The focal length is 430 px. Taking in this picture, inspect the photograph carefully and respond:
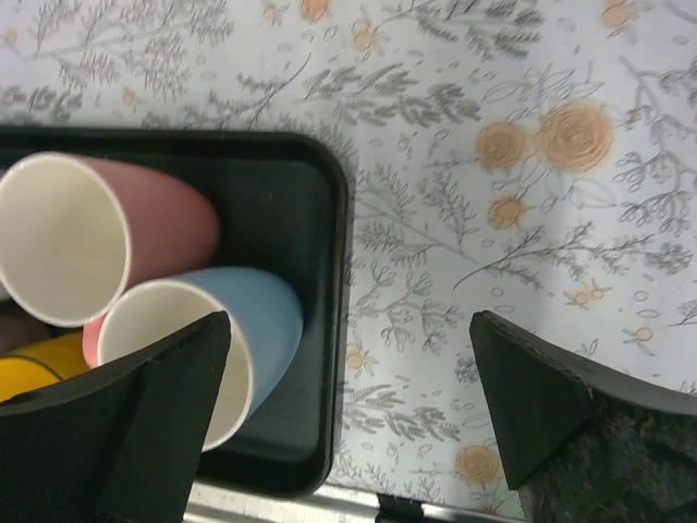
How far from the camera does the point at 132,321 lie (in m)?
0.208

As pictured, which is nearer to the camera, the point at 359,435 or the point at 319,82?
the point at 319,82

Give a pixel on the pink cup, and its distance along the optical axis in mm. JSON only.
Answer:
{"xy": [162, 222], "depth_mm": 218}

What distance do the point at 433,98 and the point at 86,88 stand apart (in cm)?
24.6

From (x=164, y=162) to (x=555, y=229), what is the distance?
25.8cm

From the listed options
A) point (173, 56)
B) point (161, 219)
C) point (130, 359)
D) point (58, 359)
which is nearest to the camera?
point (130, 359)

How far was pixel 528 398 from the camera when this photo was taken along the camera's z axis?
0.101m

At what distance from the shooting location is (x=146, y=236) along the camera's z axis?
0.204 m

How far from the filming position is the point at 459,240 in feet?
0.857

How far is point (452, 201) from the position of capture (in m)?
0.259

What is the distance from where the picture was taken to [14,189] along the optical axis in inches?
8.13

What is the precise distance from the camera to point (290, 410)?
30.0 cm

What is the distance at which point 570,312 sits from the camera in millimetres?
253

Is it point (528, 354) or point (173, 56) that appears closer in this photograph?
point (528, 354)

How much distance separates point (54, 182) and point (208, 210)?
8.3 cm

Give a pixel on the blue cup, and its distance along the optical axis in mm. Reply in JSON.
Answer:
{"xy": [263, 315], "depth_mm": 207}

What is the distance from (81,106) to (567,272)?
1.147 feet

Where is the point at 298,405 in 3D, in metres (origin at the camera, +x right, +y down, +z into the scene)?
(-0.037, 0.098, 0.298)

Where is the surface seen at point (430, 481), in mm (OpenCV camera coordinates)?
(53, 145, 286)
